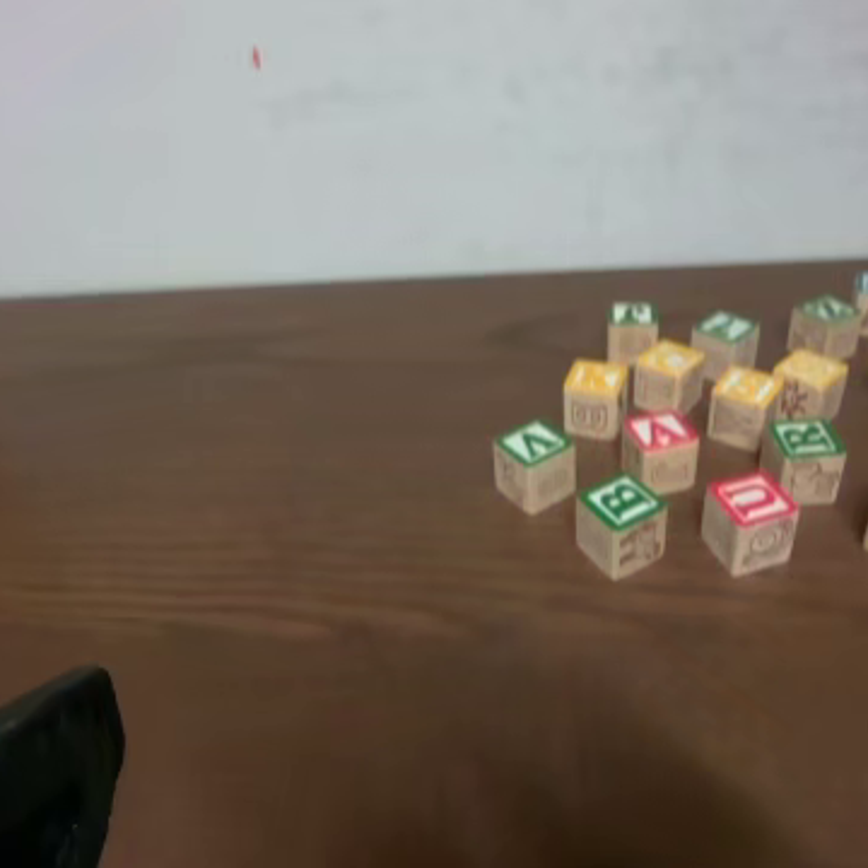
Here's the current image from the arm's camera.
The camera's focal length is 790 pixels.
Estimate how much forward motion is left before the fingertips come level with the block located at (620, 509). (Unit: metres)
0.222 metres
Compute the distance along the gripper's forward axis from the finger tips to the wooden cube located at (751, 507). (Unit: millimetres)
219 millimetres
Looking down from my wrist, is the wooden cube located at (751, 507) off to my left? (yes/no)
No
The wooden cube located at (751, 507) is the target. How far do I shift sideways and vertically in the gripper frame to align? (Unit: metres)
Right: 0.112 metres, then down: 0.104 metres
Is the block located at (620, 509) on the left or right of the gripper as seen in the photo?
Right
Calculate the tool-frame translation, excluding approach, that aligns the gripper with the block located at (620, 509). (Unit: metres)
Right: 0.056 metres, then down: 0.107 metres
